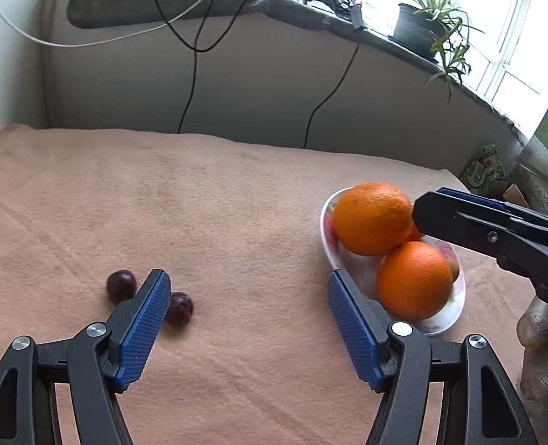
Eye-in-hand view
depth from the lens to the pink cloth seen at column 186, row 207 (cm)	24.4
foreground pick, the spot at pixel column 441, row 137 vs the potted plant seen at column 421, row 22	potted plant seen at column 421, row 22
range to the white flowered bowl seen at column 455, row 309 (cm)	21.8
